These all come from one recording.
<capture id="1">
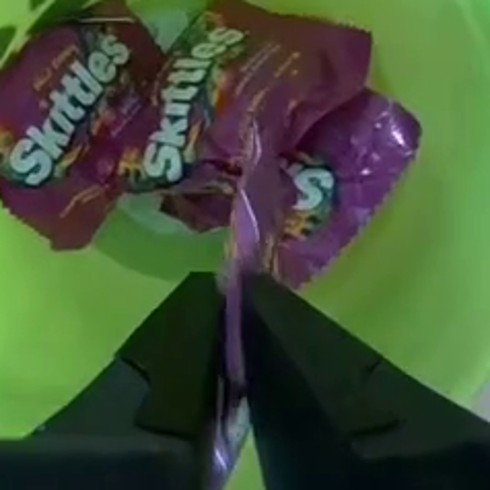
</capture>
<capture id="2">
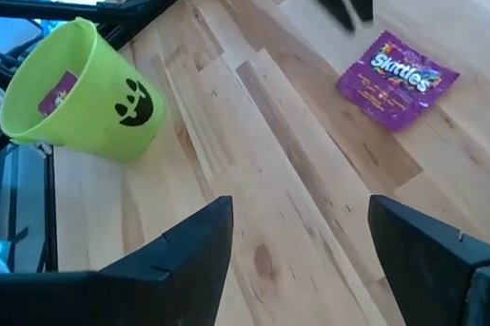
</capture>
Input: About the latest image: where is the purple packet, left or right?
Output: right
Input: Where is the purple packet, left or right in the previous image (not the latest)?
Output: left
